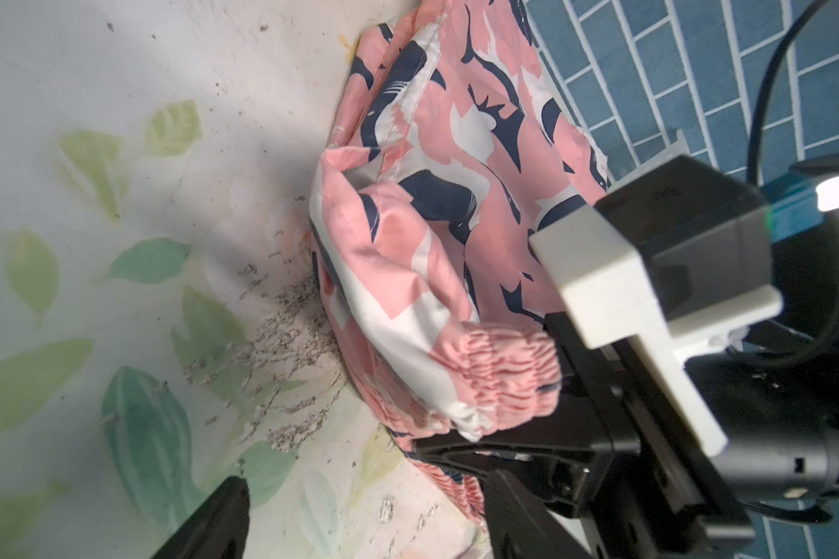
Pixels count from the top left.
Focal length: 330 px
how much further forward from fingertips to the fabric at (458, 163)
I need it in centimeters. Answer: around 17.0 centimeters
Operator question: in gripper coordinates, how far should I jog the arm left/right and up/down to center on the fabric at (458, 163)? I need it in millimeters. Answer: right by 59 millimeters; up by 58 millimeters
